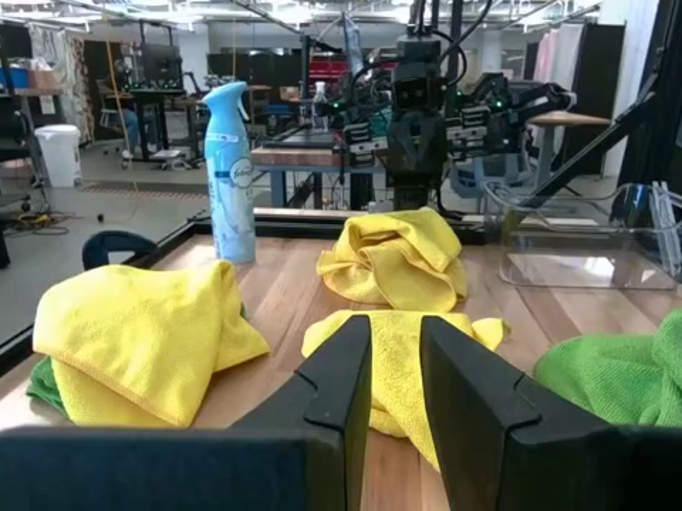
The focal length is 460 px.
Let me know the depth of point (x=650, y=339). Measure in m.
0.37 m
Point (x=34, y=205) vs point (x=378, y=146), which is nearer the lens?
point (x=378, y=146)
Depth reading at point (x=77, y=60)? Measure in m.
5.17 m
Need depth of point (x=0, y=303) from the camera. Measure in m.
2.54 m
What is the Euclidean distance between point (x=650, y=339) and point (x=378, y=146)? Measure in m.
0.37 m
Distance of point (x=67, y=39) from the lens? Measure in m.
5.03 m
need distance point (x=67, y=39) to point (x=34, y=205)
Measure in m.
2.04 m
